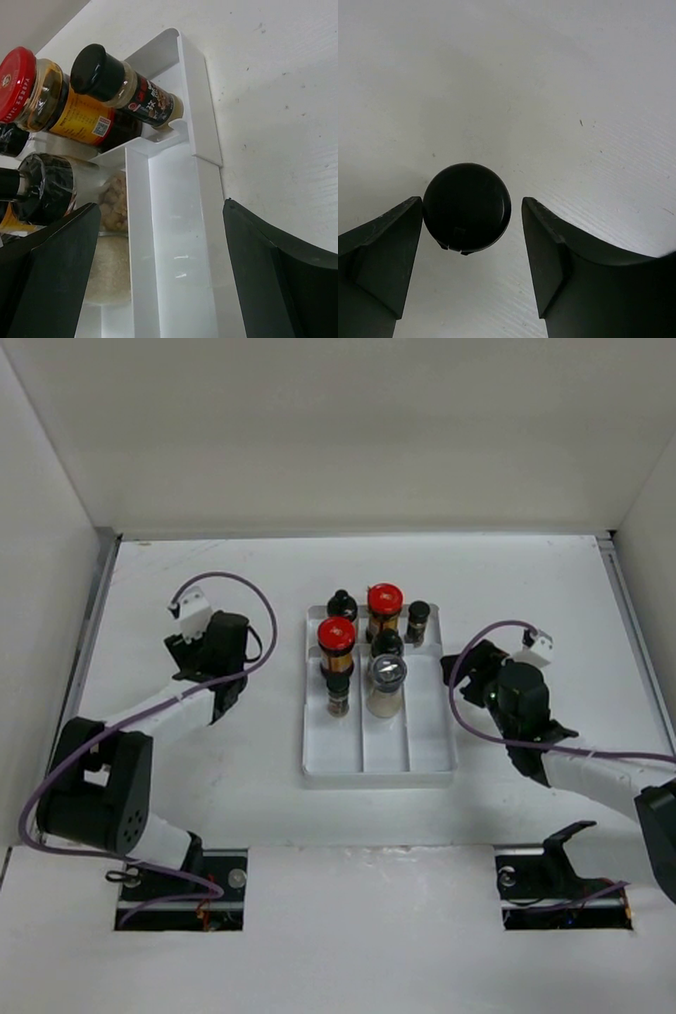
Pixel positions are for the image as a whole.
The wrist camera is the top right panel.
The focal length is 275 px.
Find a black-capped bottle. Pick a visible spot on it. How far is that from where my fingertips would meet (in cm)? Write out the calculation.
Where the fingertips would meet: pixel (471, 203), depth ≈ 14.9 cm
Black-capped bottle: pixel (467, 208), depth ≈ 12.3 cm
Forward = object depth − fingertip depth = 12.3 − 14.9 = -2.6 cm
Right of the fingertips ≈ -0.1 cm
Down from the fingertips ≈ -0.1 cm
Total distance = √(forward² + right² + down²) = √((-2.6)² + (-0.1)² + (-0.1)²) = 2.6 cm
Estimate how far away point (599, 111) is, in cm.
24.8
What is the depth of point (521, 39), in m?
0.261
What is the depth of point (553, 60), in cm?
25.7
